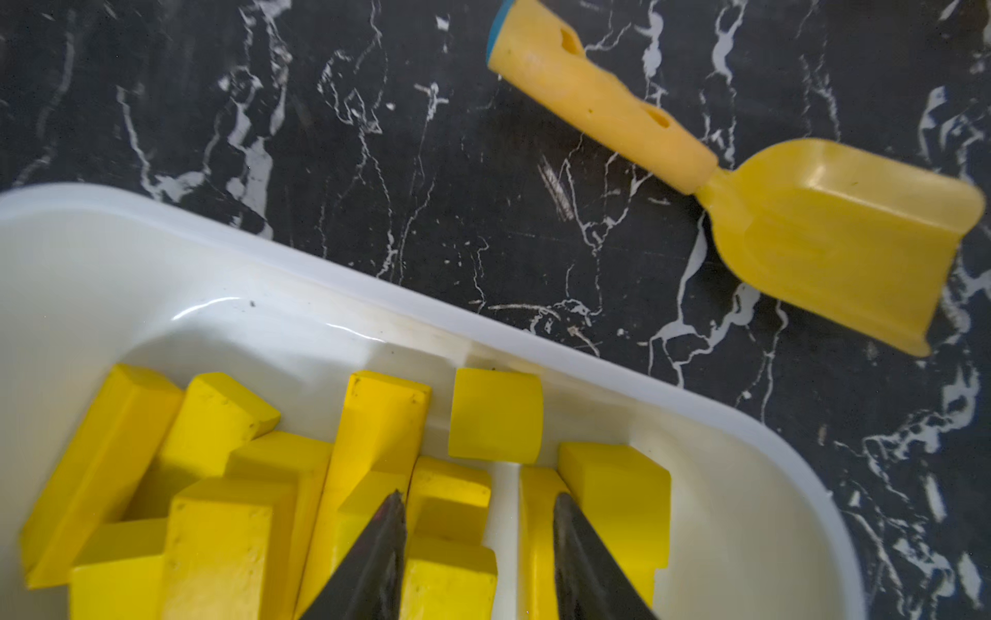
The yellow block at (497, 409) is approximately 3.0 cm in width.
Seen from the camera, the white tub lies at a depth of 10.1 cm.
